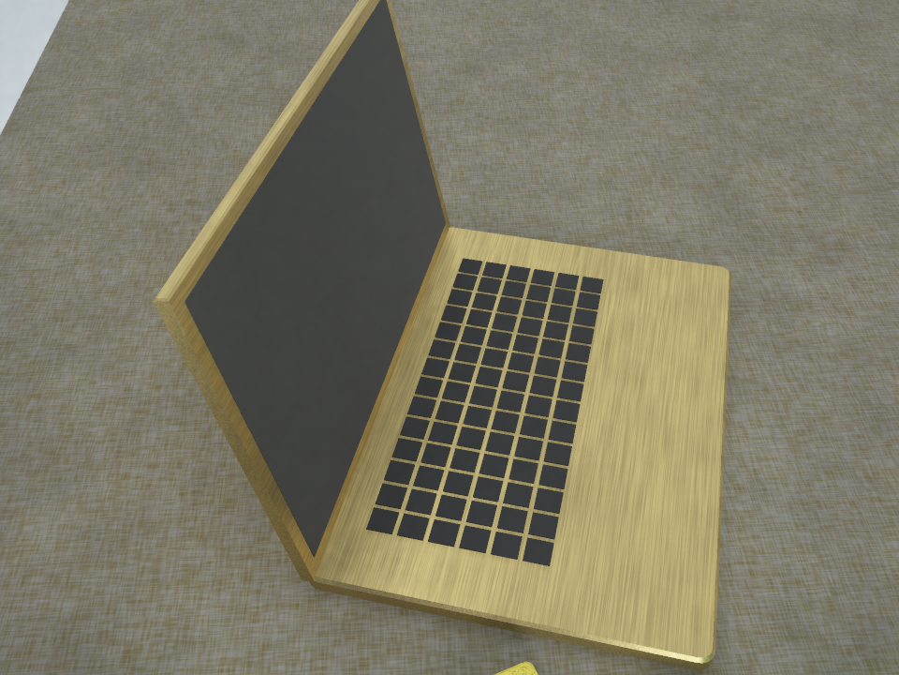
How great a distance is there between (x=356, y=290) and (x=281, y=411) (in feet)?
0.400

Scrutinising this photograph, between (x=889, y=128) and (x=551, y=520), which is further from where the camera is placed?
(x=889, y=128)

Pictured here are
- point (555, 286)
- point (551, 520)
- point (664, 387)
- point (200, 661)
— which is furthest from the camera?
point (555, 286)

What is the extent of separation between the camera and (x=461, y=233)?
79.6cm

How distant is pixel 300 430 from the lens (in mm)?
547

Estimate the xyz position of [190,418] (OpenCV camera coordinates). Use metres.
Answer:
(-0.176, 0.055, 0.667)

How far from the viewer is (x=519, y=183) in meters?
0.869

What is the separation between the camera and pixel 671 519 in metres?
0.594

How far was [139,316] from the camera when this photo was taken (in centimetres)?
74.1

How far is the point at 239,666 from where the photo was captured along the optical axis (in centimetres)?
53.7

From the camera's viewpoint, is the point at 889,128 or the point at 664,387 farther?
the point at 889,128

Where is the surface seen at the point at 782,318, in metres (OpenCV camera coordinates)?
(0.252, -0.015, 0.742)

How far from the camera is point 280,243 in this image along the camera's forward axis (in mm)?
527

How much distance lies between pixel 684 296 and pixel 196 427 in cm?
36.9

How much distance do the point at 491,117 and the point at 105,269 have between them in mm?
390

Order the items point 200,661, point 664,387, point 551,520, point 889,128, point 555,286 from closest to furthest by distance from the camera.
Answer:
point 200,661 → point 551,520 → point 664,387 → point 555,286 → point 889,128

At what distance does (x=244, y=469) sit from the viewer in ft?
1.653

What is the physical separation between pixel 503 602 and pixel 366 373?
17.3 centimetres

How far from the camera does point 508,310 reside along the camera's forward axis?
0.728 m

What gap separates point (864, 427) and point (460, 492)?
28.2 centimetres

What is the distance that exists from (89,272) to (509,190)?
1.171 feet

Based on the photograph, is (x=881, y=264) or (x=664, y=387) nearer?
(x=664, y=387)

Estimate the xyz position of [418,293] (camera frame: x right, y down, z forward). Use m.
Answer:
(-0.023, -0.032, 0.731)
